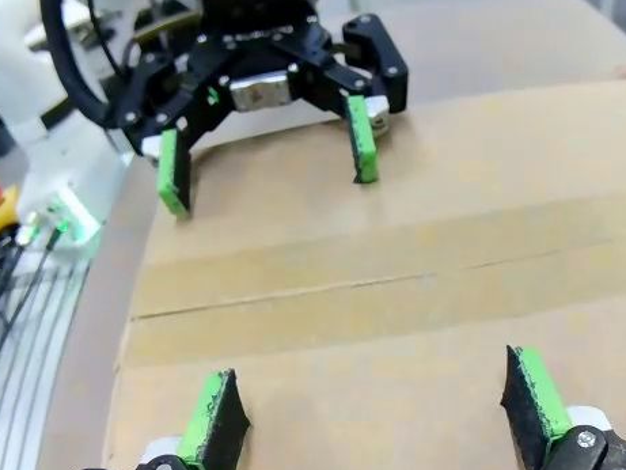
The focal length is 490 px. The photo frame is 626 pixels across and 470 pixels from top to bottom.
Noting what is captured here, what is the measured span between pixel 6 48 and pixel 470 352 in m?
0.557

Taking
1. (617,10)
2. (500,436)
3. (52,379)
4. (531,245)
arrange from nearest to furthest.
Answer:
(500,436)
(531,245)
(52,379)
(617,10)

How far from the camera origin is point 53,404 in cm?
31.1

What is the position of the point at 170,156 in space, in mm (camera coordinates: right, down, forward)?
(-68, -38, 230)

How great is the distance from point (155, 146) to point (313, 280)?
11.3 cm

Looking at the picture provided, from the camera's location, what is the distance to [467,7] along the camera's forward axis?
62.6 centimetres

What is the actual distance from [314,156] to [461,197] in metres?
0.085

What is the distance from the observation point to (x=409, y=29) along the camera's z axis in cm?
60.2

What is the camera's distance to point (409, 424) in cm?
13.4

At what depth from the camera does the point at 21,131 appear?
0.535 metres

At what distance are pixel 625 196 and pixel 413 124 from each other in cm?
11.7

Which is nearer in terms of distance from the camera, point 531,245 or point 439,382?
point 439,382

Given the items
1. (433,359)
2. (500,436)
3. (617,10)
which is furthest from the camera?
(617,10)

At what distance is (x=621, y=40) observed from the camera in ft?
1.637

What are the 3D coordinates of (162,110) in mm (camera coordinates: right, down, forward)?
(-77, -64, 242)

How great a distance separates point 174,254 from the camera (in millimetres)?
223

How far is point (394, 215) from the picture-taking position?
7.77 inches

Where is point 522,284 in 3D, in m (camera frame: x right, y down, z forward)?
(0.072, 0.017, 0.160)

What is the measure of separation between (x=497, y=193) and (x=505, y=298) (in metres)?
0.053

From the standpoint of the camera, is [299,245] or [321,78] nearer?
[299,245]

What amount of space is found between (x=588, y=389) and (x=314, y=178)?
0.515ft

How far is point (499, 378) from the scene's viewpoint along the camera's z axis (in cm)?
13.8

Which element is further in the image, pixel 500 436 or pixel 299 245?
pixel 299 245
